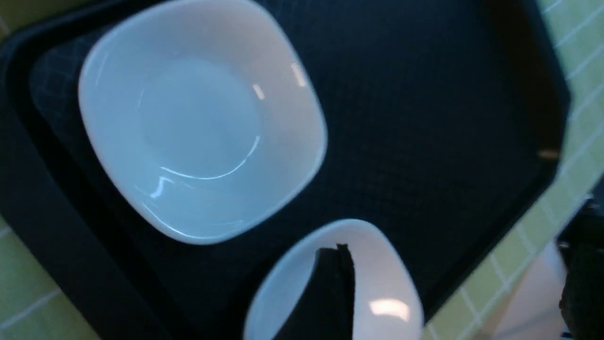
As for the spot at pixel (29, 126) and the spot at pixel (208, 147), the farther away is the spot at pixel (208, 147).
The spot at pixel (231, 15) and the spot at pixel (154, 85) sit about 56 millimetres from each other.
Of the spot at pixel (199, 25) and the spot at pixel (399, 315), the lower depth value goes to the spot at pixel (199, 25).
